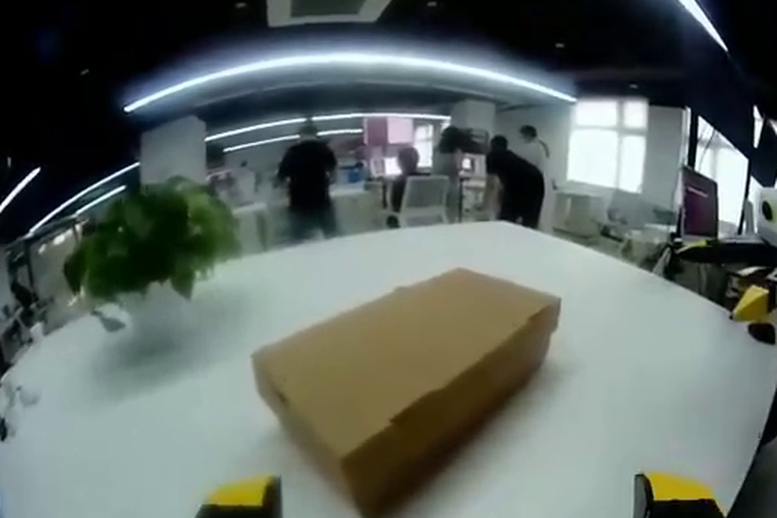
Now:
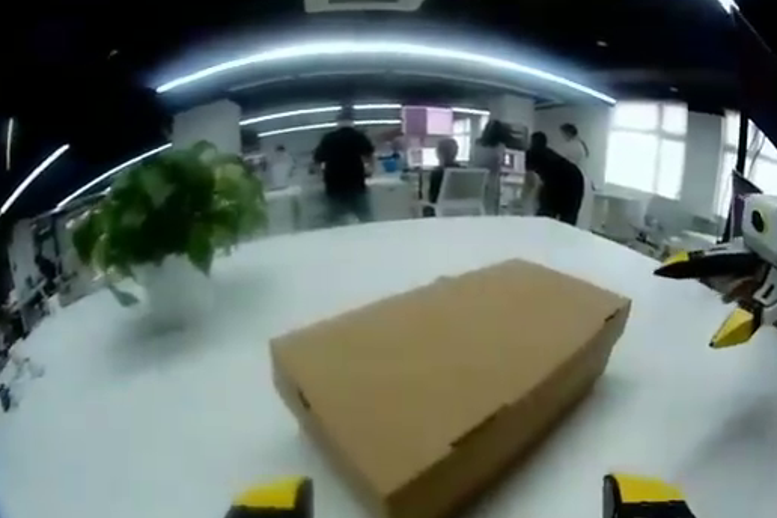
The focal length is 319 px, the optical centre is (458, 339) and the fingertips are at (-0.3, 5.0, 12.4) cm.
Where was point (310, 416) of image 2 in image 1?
[286, 410]
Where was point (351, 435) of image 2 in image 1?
[316, 419]
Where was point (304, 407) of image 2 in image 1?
[283, 402]
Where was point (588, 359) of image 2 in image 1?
[514, 351]
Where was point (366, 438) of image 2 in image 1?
[327, 421]
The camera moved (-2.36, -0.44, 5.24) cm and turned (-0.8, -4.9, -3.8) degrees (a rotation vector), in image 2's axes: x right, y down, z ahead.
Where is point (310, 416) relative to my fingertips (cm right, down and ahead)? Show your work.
In image 1: (286, 410)
Lens distortion: large, but it mostly cancels out here
With the camera's turn undone = (286, 410) rotated by (0.8, 4.9, 3.8) degrees = (316, 392)
Parallax in y = 392 − 416 = -24 px
Pixels from centre = 392 − 339 = 53 px
Depth = (focal length × move down − pixels from centre × move ahead) / parallax = (319 × (-0.44) − 53 × 5.24) / (-24) = (-140.36 − 277.72) / (-24) = -418.08 / (-24) = 17.4 cm
Right of the camera ≈ -8.9 cm
Down from the camera ≈ 4.6 cm
Offset = (right, down, depth) − fingertips = (-8.9, 4.6, 17.4) − (-0.3, 5.0, 12.4) = (-8.6, -0.4, 5.0) cm
Between the fingers? no
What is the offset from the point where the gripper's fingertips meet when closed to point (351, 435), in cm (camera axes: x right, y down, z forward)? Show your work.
In image 1: (316, 419)
Lens distortion: large, but it mostly cancels out here
With the camera's turn undone = (316, 419) rotated by (0.8, 4.9, 3.8) degrees = (343, 403)
Parallax in y = 403 − 435 = -32 px
Pixels from centre = 403 − 339 = 64 px
Depth = (focal length × move down − pixels from centre × move ahead) / parallax = (319 × (-0.44) − 64 × 5.24) / (-32) = (-140.36 − 335.36) / (-32) = -475.72 / (-32) = 14.9 cm
Right of the camera ≈ -5.4 cm
Down from the camera ≈ 4.8 cm
Offset = (right, down, depth) − fingertips = (-5.4, 4.8, 14.9) − (-0.3, 5.0, 12.4) = (-5.1, -0.2, 2.5) cm
Between the fingers? no
